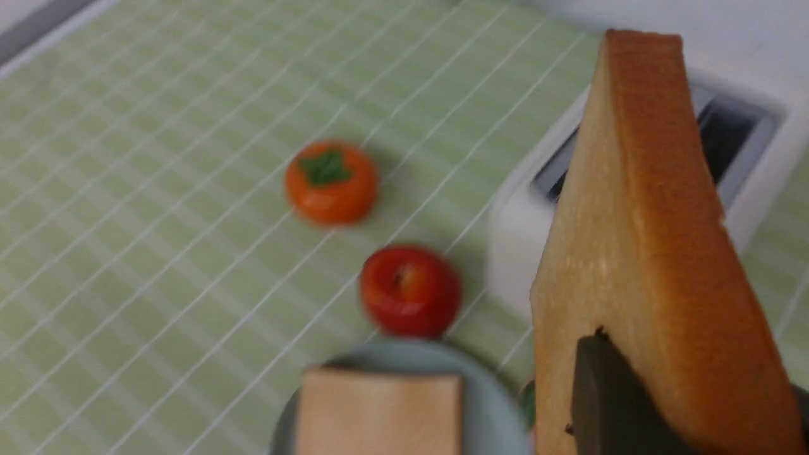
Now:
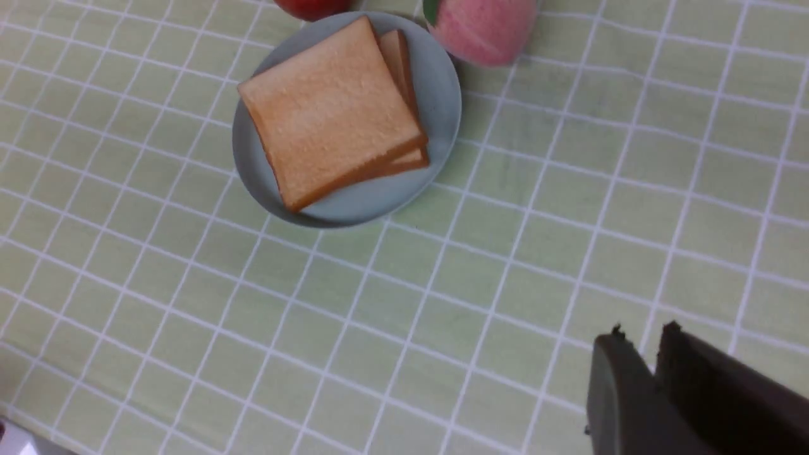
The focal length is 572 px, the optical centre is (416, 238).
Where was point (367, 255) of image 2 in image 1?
out of view
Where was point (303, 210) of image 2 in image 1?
out of view
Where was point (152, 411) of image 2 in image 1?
out of view
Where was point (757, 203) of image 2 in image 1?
out of view
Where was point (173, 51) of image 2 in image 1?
[248, 282]
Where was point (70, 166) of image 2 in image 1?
[97, 365]
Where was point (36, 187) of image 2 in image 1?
[54, 372]
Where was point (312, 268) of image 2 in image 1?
out of view
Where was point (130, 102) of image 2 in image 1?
[185, 320]
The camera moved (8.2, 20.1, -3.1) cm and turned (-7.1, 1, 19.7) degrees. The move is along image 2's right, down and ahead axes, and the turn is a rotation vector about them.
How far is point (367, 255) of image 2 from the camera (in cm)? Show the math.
Match in image 1: out of view, so can't triangulate
Depth ~ 42.8 cm
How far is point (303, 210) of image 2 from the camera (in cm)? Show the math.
Match in image 1: out of view, so can't triangulate
Depth ~ 44.7 cm
